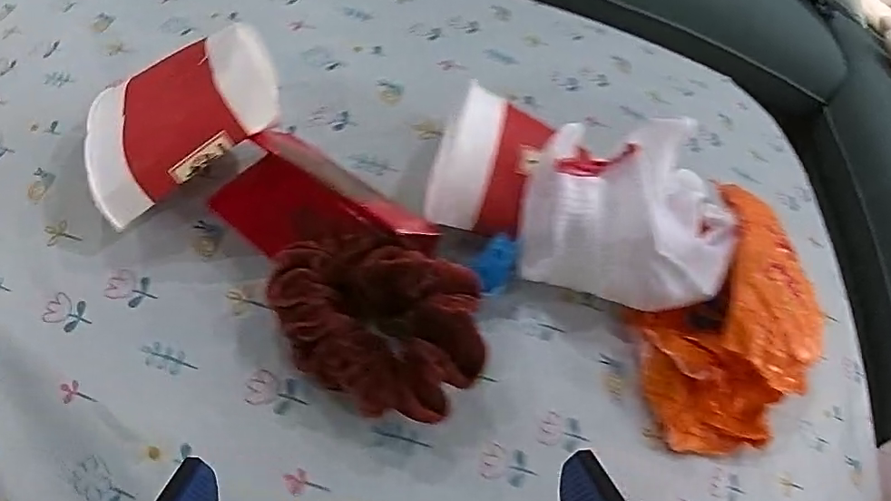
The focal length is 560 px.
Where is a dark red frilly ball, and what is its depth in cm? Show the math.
Position in the image: (375, 319)
Opposite edges: (281, 330), (477, 330)
Apparent span = 477 - 281 = 196 px
Physical span ≈ 7.3 cm
Depth = focal length · physical span / apparent span = 560 · 7.3 / 196 = 20.9 cm
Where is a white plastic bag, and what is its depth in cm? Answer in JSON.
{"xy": [632, 229], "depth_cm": 22.1}
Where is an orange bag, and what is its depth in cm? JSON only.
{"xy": [712, 372], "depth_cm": 22.3}
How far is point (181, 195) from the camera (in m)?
0.246
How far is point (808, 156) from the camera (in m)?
0.775
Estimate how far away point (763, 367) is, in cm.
20.8
